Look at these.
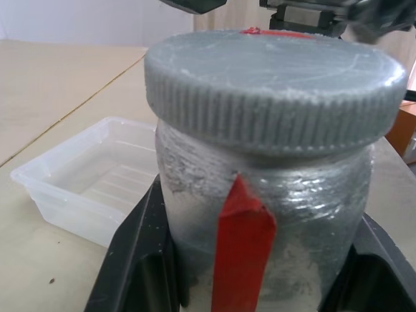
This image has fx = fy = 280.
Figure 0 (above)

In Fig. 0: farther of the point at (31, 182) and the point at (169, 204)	The point at (31, 182).
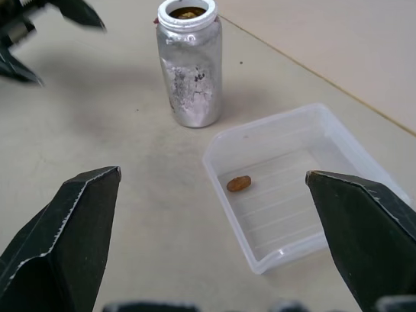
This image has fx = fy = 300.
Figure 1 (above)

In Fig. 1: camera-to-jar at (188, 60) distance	23 centimeters.
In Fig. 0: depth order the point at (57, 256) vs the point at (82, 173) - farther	The point at (82, 173).
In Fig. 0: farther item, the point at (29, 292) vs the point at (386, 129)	The point at (29, 292).
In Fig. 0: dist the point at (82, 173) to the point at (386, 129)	21 centimeters.
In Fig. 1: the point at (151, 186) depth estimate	24 centimeters.
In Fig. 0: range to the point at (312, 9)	12 centimeters.
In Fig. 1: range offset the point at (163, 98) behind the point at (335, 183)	22 centimeters.
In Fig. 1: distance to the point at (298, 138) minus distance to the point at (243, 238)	6 centimeters.
